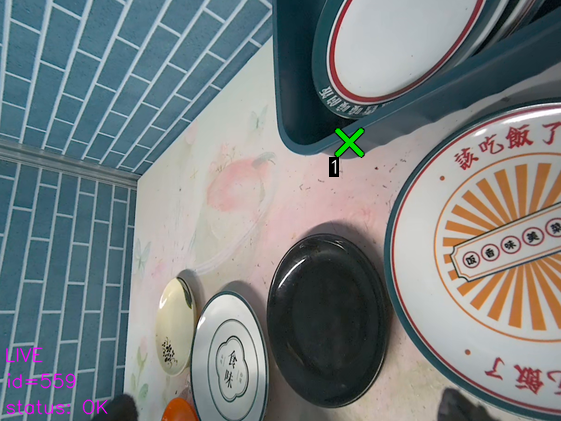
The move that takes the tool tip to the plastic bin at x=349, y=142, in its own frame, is 2 inches to the right, 1 inch up and 8 inches forward.
